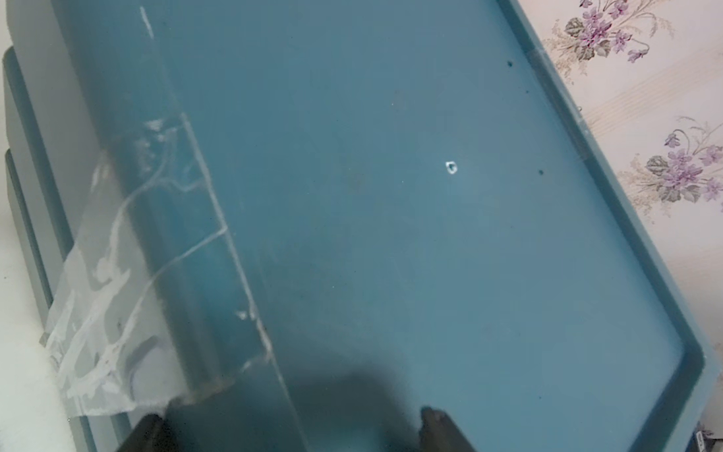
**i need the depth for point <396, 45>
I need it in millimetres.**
Roughly 144 mm

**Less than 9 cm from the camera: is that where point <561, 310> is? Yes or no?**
No

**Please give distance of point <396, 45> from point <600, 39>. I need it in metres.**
Roughly 0.644 m

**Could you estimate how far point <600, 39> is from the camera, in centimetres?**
Roughly 66.5 cm

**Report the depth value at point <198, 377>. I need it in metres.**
Roughly 0.073 m

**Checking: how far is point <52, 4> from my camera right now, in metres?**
Roughly 0.081 m

